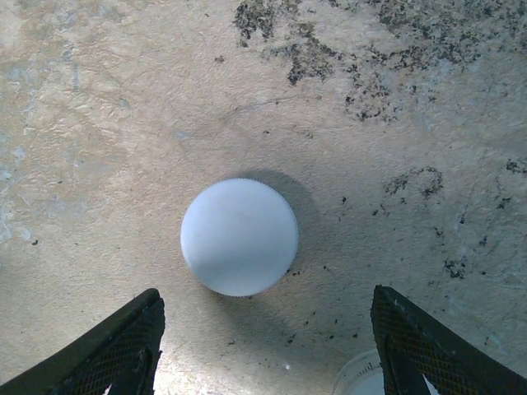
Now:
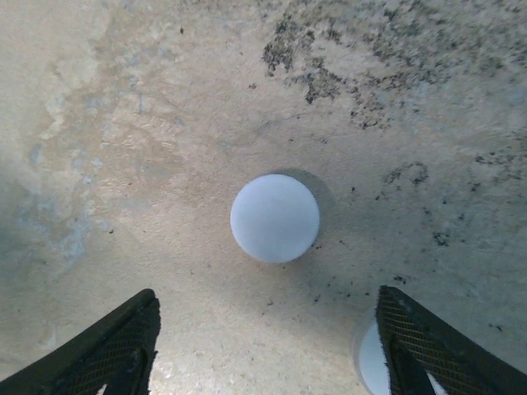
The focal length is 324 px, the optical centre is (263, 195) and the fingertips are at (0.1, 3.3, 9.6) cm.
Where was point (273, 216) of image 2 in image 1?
[237, 234]
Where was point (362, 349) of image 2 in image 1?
out of view
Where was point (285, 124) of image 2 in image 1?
[260, 111]
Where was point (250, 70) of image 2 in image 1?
[218, 37]
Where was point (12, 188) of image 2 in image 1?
out of view
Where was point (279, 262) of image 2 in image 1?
[244, 291]
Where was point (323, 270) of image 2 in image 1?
[300, 303]
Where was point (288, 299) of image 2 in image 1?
[254, 338]
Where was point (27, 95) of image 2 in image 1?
out of view
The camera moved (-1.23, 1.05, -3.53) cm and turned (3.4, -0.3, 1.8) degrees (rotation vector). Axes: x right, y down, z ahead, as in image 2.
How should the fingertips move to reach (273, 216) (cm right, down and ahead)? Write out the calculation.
Match in image 1: (237, 234)
Lens distortion: small
With the camera's turn undone = (237, 234) rotated by (-3.4, 0.3, -1.8) degrees = (240, 254)
Parallax in y = 254 − 216 = 38 px
Pixels from centre = 254 − 195 = 59 px
Depth = (focal length × move down − pixels from centre × move ahead) / parallax = (324 × 1.05 − 59 × (-3.53)) / 38 = (340.2 − (-208.27)) / 38 = 548.47 / 38 = 14.4 cm
Right of the camera = (x − centre x) × depth / focal length = (273 − 263) × 14.4 / 324 = 0.4 cm
Down from the camera = (y − centre y) × depth / focal length = (216 − 195) × 14.4 / 324 = 0.9 cm
Offset = (right, down, depth) − fingertips = (0.4, 0.9, 14.4) − (0.1, 3.3, 9.6) = (0.3, -2.4, 4.8) cm
Is that point where the fingertips would close? no
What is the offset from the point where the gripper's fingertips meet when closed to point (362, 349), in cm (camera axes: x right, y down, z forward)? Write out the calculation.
Match in image 1: out of view, so can't triangulate
Estimated depth ≈ 13.2 cm
Right of the camera = (x − centre x) × depth / focal length = (362 − 263) × 13.2 / 324 = 4.0 cm
Down from the camera = (y − centre y) × depth / focal length = (349 − 195) × 13.2 / 324 = 6.3 cm
Offset = (right, down, depth) − fingertips = (4.0, 6.3, 13.2) − (0.1, 3.3, 9.6) = (3.9, 3.0, 3.6) cm
Is that point where the fingertips would close? no
